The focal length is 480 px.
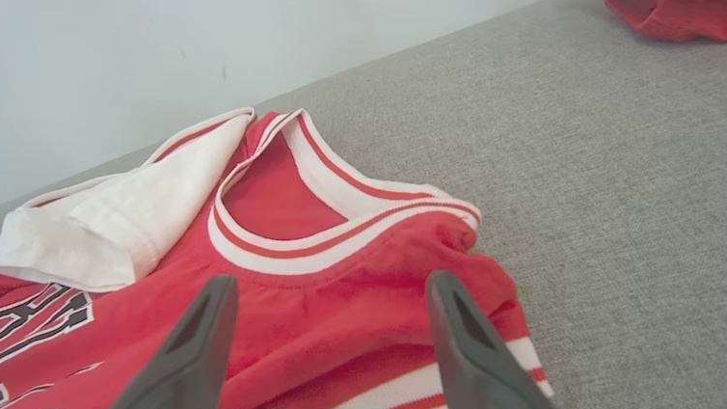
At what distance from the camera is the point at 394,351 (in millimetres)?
139

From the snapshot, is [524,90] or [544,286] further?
[524,90]

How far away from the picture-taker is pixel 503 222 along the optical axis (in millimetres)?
184

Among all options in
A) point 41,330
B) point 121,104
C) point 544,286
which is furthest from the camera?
point 121,104

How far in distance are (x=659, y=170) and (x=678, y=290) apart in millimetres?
62

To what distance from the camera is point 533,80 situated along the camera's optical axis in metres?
0.272

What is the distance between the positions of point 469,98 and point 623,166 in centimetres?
10.5

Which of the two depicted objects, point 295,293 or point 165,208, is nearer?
point 295,293

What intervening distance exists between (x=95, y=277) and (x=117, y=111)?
0.449 m

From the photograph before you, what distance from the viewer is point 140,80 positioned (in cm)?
57.9

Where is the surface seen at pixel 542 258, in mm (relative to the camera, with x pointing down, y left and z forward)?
(18, -61, 164)

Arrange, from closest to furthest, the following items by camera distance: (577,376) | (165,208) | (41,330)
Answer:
(577,376) < (41,330) < (165,208)

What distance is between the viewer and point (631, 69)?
25.2 centimetres

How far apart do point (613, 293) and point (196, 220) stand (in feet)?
0.633

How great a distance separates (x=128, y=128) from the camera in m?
0.603

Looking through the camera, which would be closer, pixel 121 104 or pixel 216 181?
pixel 216 181

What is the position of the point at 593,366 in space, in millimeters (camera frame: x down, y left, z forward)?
(45, -64, 128)

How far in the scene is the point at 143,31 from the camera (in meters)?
0.555

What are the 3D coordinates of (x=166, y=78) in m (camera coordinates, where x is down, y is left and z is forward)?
(-0.147, 0.233, 0.581)

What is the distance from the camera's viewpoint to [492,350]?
0.081 m

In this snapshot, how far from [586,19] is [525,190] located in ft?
0.624

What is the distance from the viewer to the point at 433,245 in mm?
135

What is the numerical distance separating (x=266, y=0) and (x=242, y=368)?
495mm
